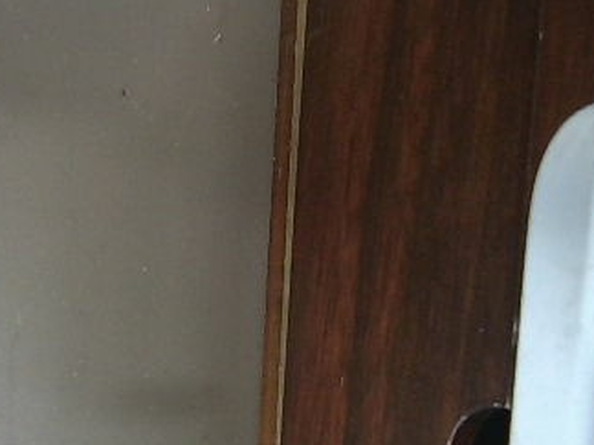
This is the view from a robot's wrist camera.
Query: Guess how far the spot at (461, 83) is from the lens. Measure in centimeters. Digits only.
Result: 20.8
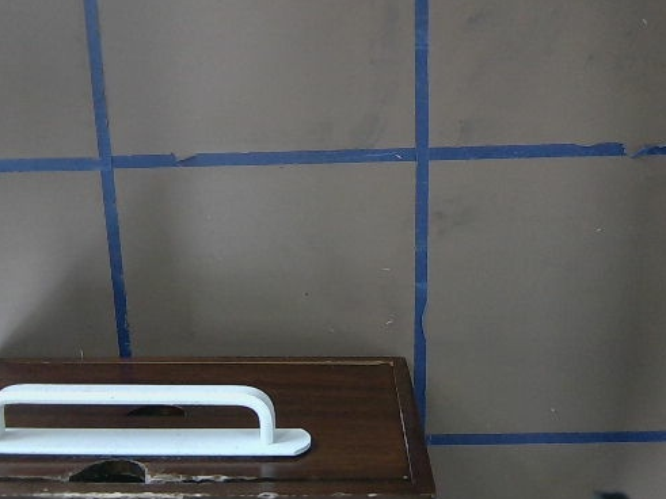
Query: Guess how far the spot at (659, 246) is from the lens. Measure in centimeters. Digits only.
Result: 48.7
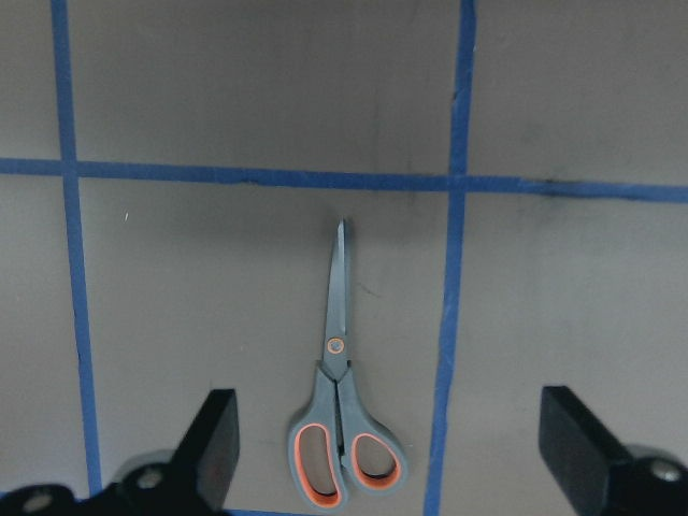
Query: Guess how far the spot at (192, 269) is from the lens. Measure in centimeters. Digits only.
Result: 31.8
